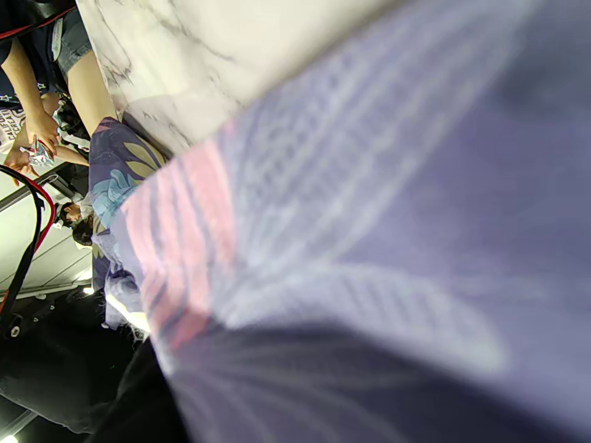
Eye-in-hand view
| depth of the spot at (521, 135) (centimeters) | 4.8 |
| range to the spot at (78, 363) (centimeters) | 24.2 |
| depth reading for the spot at (1, 389) (centimeters) | 23.3 |
| farther target (the spot at (590, 109), the spot at (42, 348)) | spot at (42, 348) |
| depth at the spot at (88, 323) (centimeters) | 26.0 |
| the spot at (209, 57) camera distance (centimeters) | 11.7 |
